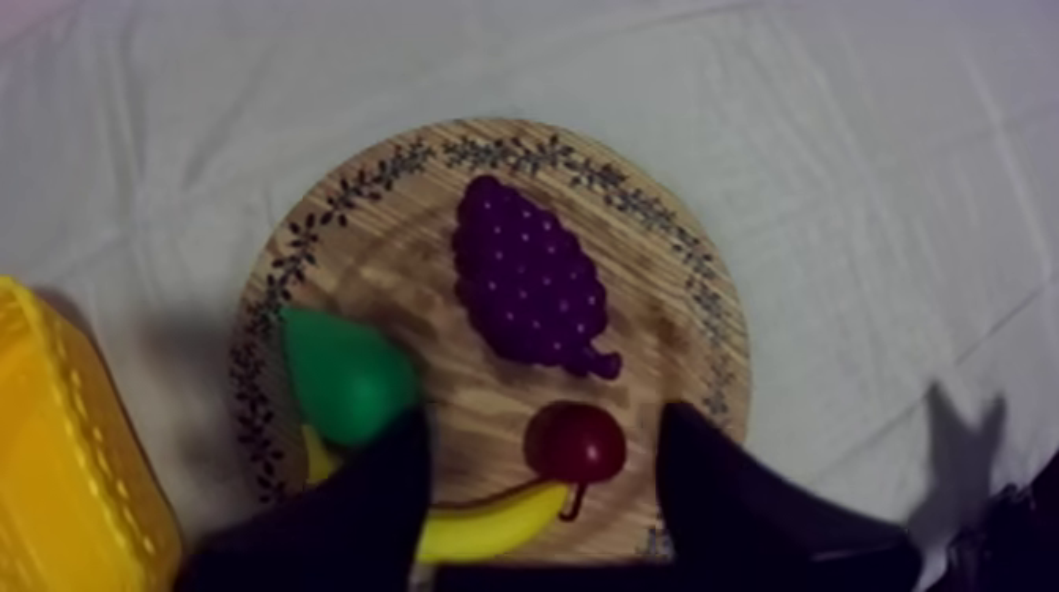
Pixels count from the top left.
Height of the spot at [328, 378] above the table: 0.05 m
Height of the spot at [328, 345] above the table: 0.05 m
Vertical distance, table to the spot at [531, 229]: 0.04 m
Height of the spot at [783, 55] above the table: 0.00 m
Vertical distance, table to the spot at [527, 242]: 0.05 m
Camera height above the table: 0.37 m
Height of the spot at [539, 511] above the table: 0.03 m
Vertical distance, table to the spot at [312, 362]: 0.05 m
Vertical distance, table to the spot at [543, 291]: 0.05 m
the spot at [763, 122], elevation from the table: 0.00 m
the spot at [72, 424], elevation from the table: 0.11 m
